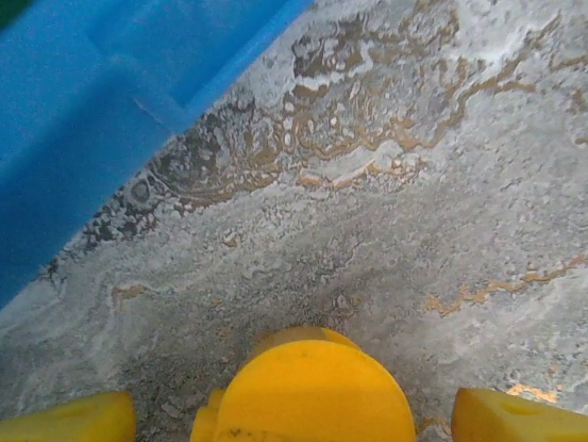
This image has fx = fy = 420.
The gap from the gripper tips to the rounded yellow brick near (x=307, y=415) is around 15 mm.
